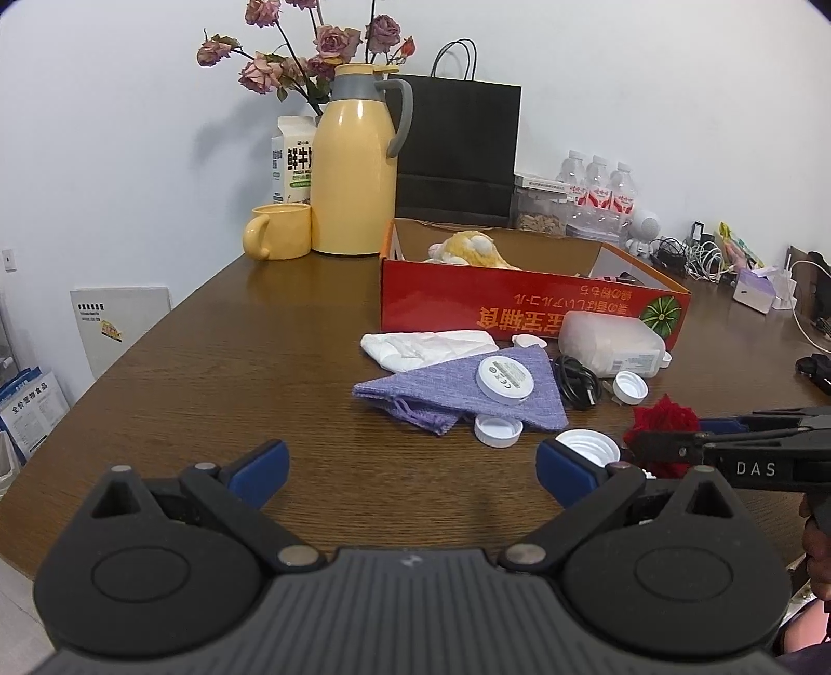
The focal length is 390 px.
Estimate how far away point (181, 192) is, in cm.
75.6
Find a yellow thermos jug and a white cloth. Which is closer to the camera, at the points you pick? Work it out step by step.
Yellow thermos jug: pixel (356, 146), depth ≈ 51.0 cm
White cloth: pixel (399, 352), depth ≈ 30.0 cm
Compare the depths: 30.0 < 51.0
Closer to the camera: white cloth
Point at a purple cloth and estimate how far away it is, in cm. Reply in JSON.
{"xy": [431, 397], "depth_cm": 23.3}
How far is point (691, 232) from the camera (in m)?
0.802
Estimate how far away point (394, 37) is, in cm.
49.0
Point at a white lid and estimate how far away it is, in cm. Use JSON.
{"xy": [497, 432], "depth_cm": 22.9}
